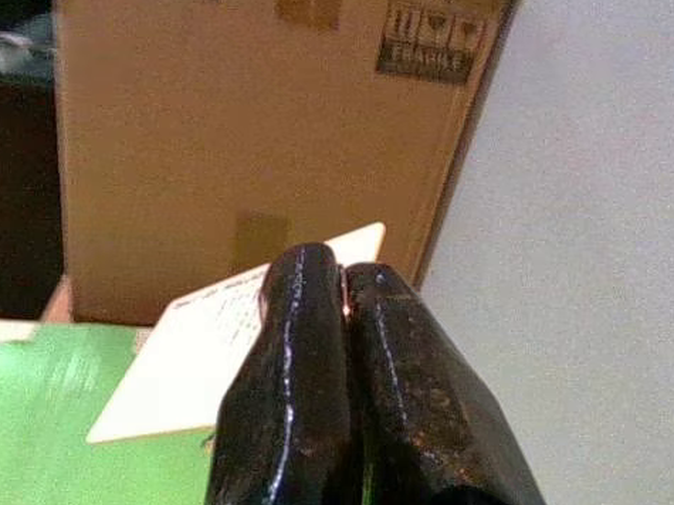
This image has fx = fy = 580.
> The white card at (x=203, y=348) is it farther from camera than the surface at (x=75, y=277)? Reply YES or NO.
NO.
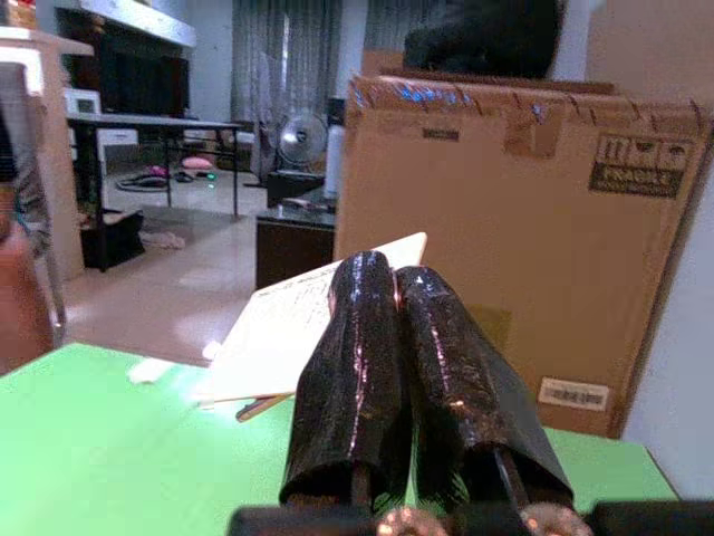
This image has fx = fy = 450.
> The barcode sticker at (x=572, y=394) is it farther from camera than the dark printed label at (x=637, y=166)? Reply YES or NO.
YES.
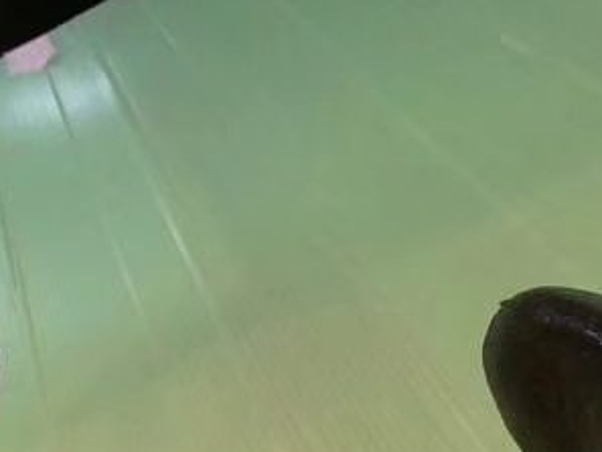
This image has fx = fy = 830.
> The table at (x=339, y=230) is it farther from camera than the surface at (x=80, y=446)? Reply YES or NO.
YES.
